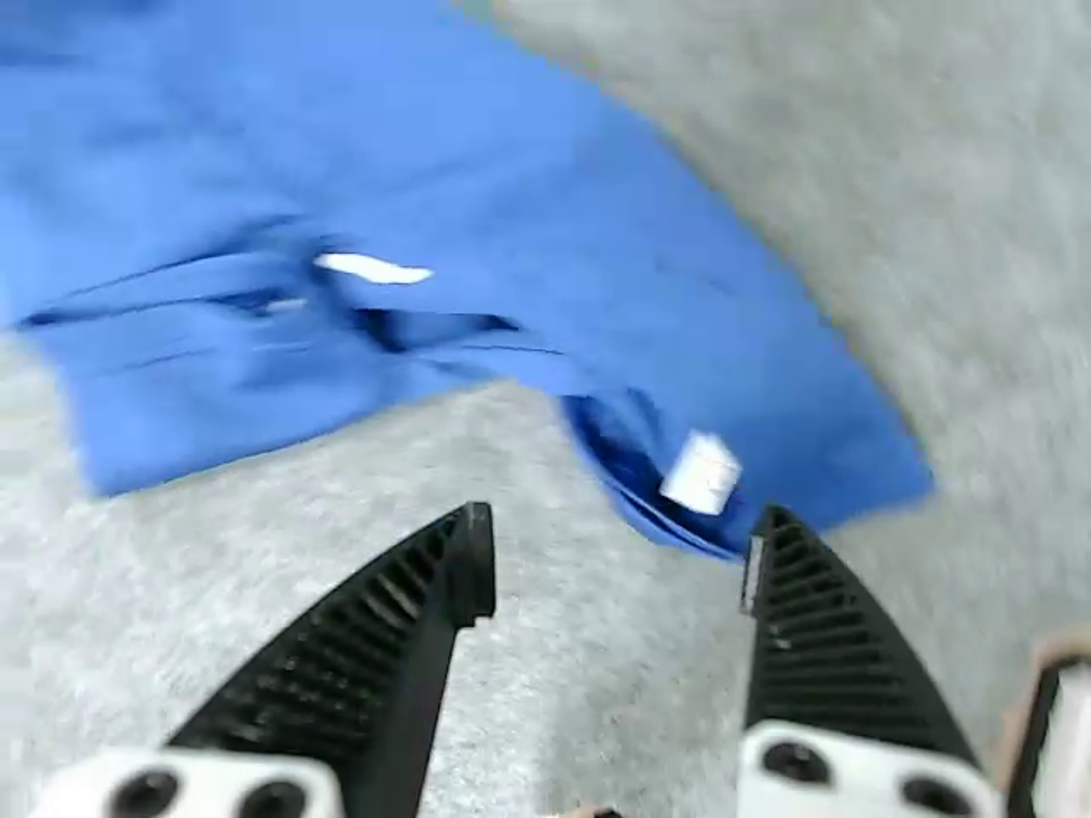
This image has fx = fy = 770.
is the white tag thinner than 5 centimeters across
=> Yes
What is the depth value of the blue shirt? No need to be exact. Answer in a sentence.
=> The depth is 26 centimeters.
please estimate depth for the white tag
No need to be exact. Tell me briefly.
=> Maybe 26 centimeters.
